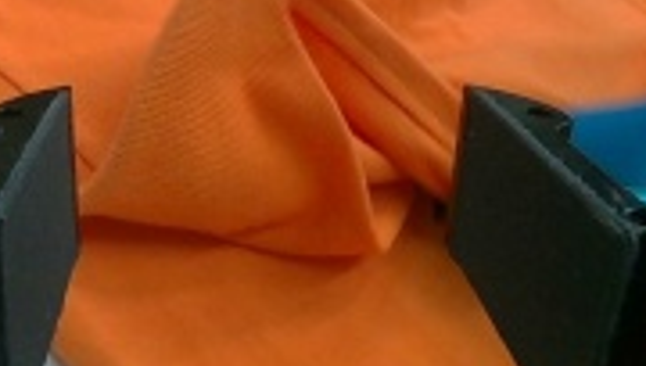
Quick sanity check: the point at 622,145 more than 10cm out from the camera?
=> yes
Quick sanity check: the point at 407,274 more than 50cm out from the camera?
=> no
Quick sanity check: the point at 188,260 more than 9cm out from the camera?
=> yes
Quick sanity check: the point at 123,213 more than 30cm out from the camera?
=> no
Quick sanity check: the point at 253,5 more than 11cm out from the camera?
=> yes
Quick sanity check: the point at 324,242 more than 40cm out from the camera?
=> no
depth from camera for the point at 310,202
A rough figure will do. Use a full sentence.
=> The point at 310,202 sits 20cm from the camera.
